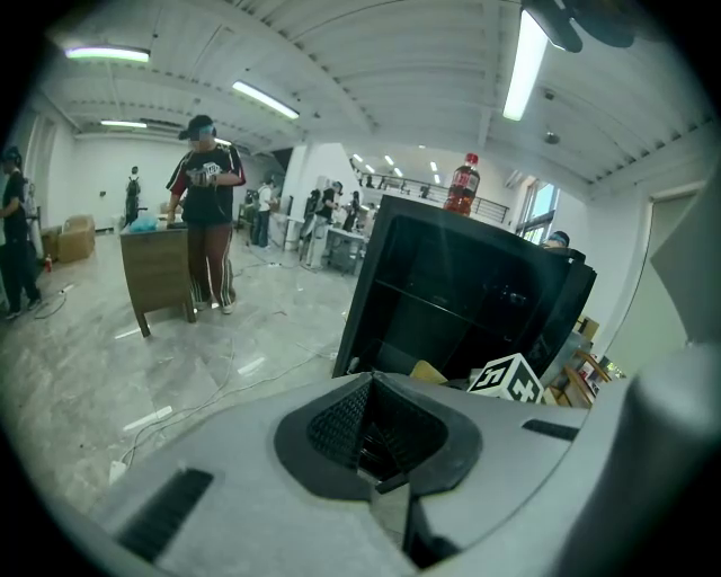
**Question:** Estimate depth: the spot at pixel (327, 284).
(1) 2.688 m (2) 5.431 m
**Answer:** 1

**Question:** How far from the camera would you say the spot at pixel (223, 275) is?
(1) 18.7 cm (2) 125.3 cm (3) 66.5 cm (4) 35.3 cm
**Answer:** 2

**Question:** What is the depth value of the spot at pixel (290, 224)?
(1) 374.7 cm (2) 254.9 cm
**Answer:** 1

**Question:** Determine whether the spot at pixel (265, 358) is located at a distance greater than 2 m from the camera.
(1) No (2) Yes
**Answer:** 1

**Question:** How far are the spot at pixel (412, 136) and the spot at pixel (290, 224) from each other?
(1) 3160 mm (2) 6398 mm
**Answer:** 1

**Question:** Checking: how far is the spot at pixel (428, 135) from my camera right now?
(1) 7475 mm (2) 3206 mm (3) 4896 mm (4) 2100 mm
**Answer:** 4

